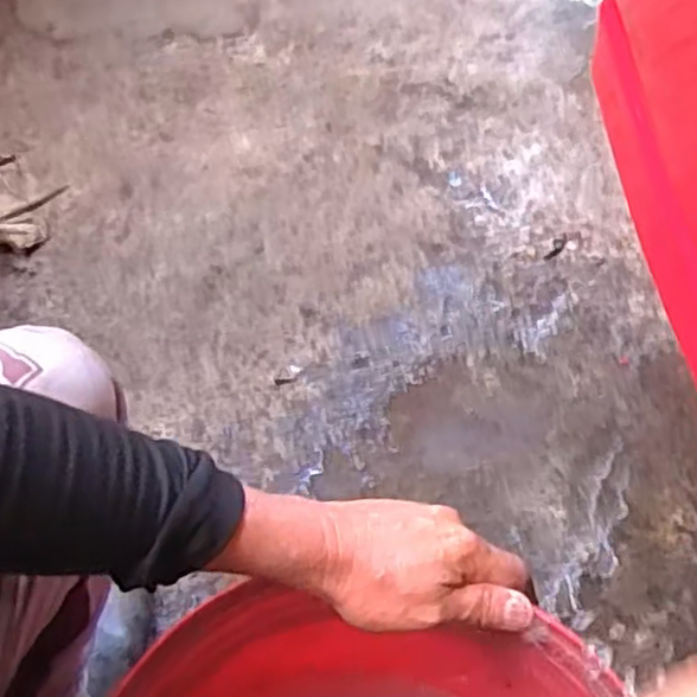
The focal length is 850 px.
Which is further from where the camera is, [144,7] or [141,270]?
[144,7]

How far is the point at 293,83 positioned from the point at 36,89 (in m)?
0.38

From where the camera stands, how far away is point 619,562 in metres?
0.85

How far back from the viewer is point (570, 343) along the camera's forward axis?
0.99 metres

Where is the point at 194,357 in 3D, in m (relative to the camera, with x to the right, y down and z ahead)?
(-0.182, 0.011, 1.007)

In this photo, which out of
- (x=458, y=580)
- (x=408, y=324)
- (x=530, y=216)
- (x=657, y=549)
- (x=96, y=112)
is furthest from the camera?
(x=96, y=112)

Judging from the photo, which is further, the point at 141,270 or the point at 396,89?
the point at 396,89

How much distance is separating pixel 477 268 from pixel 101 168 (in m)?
0.53

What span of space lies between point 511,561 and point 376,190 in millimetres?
742

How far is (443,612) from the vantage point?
0.44 meters

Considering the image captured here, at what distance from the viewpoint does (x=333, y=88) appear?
1.25 m

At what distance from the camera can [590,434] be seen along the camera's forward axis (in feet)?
3.07

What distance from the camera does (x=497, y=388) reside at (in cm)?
94.2

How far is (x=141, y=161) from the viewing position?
1.18m

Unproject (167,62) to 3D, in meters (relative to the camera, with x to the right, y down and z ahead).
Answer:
(-0.269, -0.426, 1.271)

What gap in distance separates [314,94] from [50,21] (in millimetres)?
479

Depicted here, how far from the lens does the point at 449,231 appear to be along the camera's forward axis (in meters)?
1.09

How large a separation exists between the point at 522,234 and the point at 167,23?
2.224 feet

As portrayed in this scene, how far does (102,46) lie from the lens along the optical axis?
128.0 cm

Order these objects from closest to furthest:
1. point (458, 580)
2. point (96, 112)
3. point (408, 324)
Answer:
point (458, 580), point (408, 324), point (96, 112)

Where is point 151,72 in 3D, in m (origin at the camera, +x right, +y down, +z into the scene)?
(-0.292, -0.407, 1.260)

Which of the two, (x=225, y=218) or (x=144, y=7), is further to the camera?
(x=144, y=7)

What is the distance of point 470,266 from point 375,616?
0.68m
